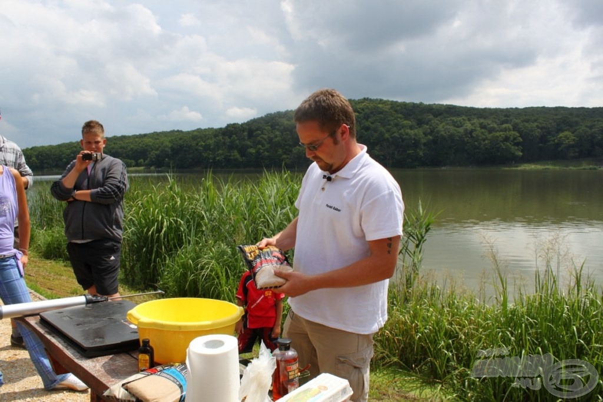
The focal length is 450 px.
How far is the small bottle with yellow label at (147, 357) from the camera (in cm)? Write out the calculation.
Edge pixels: (145, 338), (145, 370)
True span ≈ 11.6 cm
Span in pixels = 370 − 338 = 32 px
Depth = focal length × true span / span in pixels = 450 × 11.6 / 32 = 163.1 cm
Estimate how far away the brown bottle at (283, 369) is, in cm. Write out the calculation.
Edge pixels: (284, 338), (282, 397)
True span ≈ 20.5 cm
Span in pixels = √((284 − 282)² + (397 − 338)²) = 59 px
Depth = focal length × true span / span in pixels = 450 × 20.5 / 59 = 156.4 cm
